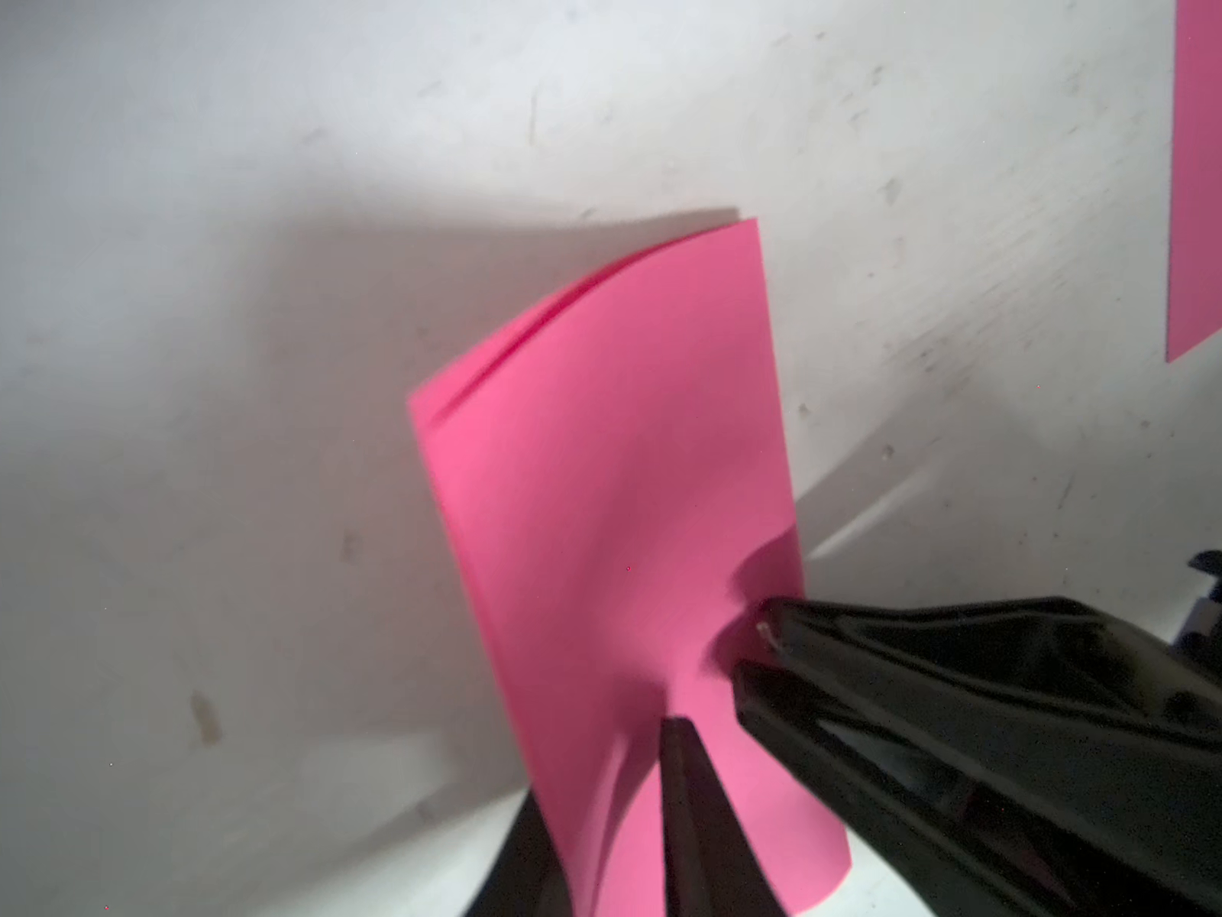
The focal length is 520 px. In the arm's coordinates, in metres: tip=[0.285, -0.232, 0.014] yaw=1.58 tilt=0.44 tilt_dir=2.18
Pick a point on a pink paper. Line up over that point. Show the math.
Pink paper: at (639, 539)
Where the gripper would land: (628, 739)
Offset right in the picture ≈ 0.002 m
Offset up in the picture ≈ 0.037 m
Picture right, in the arm's axes = (cos(yaw), sin(yaw)) = (cos(1.58), sin(1.58)) = (-0.009, 1.000)
Picture up, in the arm's axes = (-sin(yaw), cos(yaw)) = (-1.000, -0.009)
Move = offset right × picture right + offset up × picture up = 0.002 × (-0.009, 1.000) + 0.037 × (-1.000, -0.009) = (-0.037, 0.002) m
New position = tip + move = (0.285, -0.232) + (-0.037, 0.002) = (0.248, -0.230) m
Length of the move = √((-0.037)² + 0.002²) = 0.037 m
Lined up before moving (within 0.02 m)? 0.037 ≥ 0.02, so no
